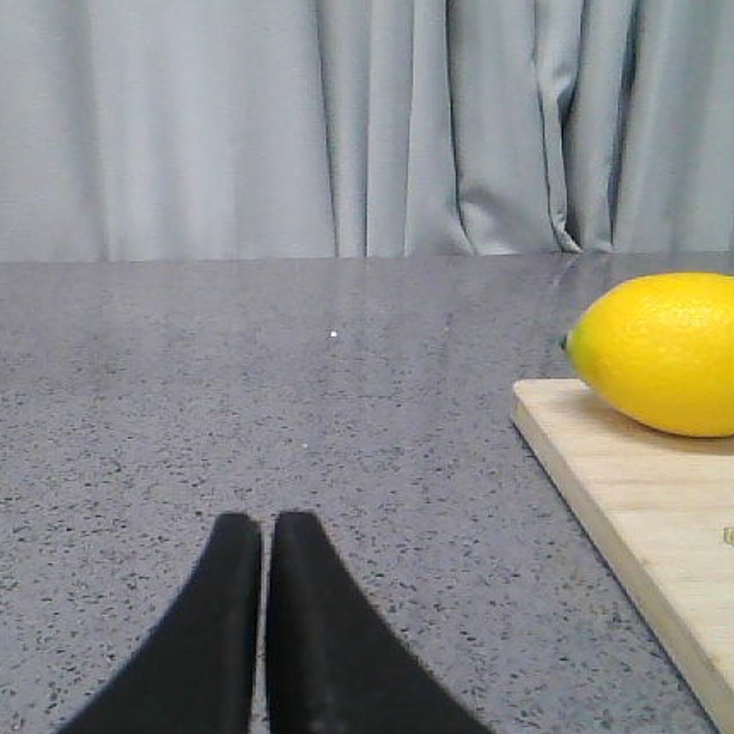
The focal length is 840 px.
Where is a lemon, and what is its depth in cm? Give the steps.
Pixel: (697, 354)
Opposite edges: (687, 273), (687, 434)
Apparent span = 434 - 273 = 161 px
Physical span ≈ 6.3 cm
Depth = focal length × physical span / apparent span = 840 × 6.3 / 161 = 32.9 cm
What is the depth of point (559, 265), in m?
0.680
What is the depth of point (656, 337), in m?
0.320
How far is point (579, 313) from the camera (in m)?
0.565
